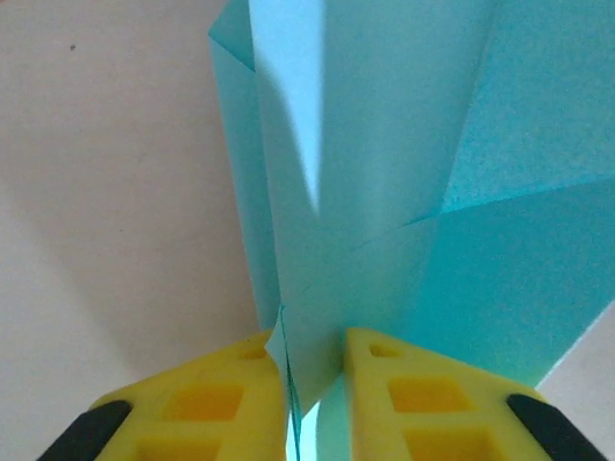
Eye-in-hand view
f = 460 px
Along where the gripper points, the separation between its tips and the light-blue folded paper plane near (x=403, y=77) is 2.4 centimetres.
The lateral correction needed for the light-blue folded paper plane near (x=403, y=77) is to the right.
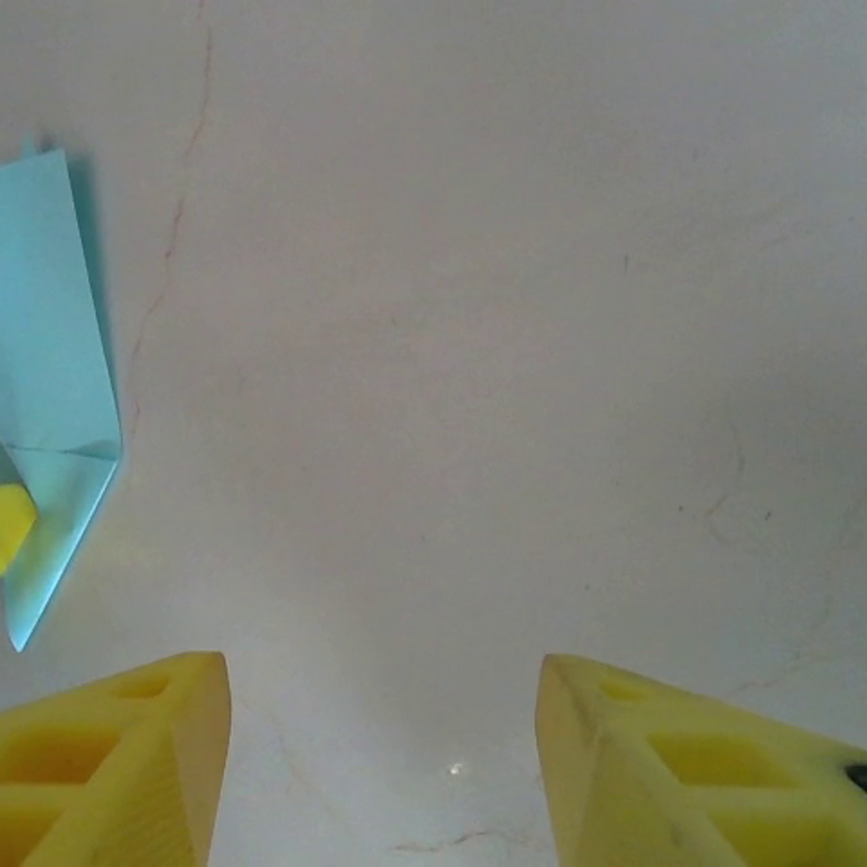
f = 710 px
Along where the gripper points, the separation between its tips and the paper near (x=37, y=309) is 18.0 centimetres.
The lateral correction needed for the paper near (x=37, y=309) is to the left.
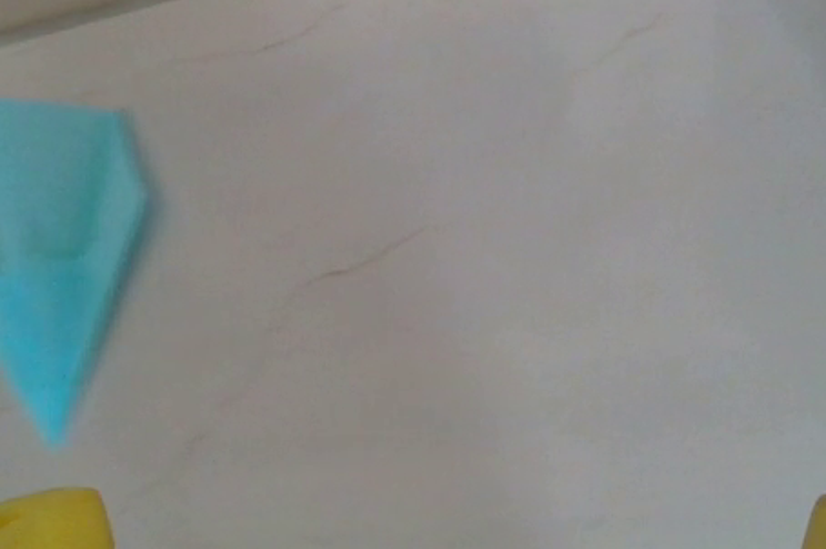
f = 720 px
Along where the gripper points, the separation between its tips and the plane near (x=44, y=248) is 28.8 centimetres.
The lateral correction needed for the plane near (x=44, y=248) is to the left.
